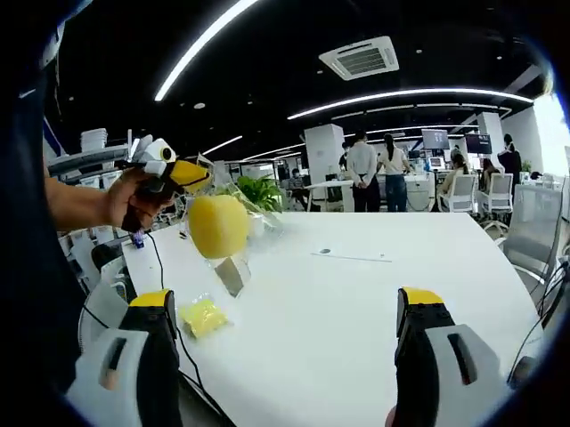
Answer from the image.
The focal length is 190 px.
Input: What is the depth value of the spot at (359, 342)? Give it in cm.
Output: Depth: 25.7 cm.
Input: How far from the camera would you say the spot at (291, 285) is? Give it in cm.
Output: The spot at (291, 285) sits about 49.4 cm away.
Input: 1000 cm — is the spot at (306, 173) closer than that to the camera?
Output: Yes
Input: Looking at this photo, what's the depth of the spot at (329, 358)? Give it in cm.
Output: It's about 23.7 cm away.
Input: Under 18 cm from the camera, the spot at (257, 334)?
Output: No
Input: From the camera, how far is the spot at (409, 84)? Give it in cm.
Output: That's 250.2 cm.
